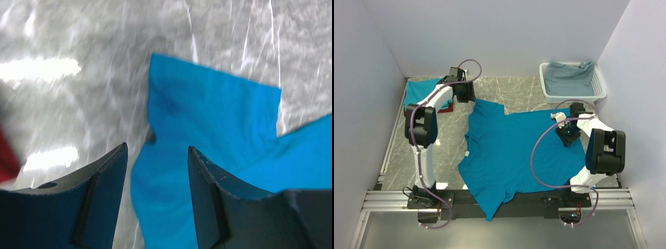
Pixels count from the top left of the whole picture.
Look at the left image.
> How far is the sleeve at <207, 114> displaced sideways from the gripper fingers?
0.052 m right
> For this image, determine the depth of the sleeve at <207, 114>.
0.227 m
